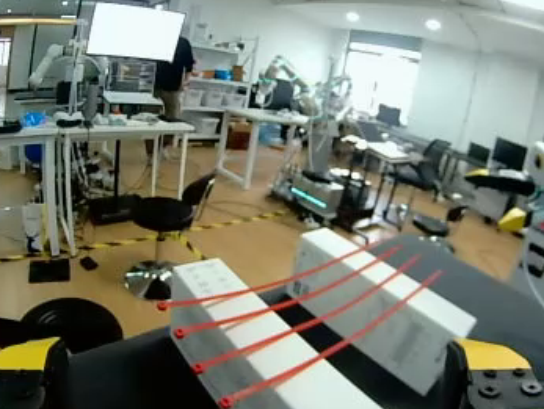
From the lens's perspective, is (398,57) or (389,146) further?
(398,57)

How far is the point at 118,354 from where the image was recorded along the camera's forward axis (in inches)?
13.14

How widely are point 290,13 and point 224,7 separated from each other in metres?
1.282

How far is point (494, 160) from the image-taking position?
3818mm

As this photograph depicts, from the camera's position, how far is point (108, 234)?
6.538 feet

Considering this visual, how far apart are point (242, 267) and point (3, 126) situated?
1570 mm

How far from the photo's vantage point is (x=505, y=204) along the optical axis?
12.627 ft

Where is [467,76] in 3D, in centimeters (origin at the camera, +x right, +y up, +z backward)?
(311.4, 201.7, -430.8)

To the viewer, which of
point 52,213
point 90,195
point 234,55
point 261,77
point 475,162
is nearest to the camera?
point 52,213

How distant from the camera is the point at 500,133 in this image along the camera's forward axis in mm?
4082

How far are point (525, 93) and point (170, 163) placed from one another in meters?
5.056

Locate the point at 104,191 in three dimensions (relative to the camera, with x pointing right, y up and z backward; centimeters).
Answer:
(-141.0, 10.5, -254.8)

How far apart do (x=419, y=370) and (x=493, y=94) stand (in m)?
5.239

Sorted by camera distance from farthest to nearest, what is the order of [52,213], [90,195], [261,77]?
[261,77] → [90,195] → [52,213]

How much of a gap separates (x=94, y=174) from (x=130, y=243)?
3.421 ft

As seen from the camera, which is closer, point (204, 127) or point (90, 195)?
point (90, 195)

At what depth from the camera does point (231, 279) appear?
0.354 m

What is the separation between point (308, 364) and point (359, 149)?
2426mm

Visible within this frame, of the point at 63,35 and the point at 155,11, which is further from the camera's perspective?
the point at 63,35

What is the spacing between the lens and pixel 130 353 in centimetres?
34.2

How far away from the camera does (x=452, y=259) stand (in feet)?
2.608

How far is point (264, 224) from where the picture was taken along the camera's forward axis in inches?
104.12

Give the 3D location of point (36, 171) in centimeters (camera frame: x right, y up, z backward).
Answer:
(-232.8, 32.6, -268.9)
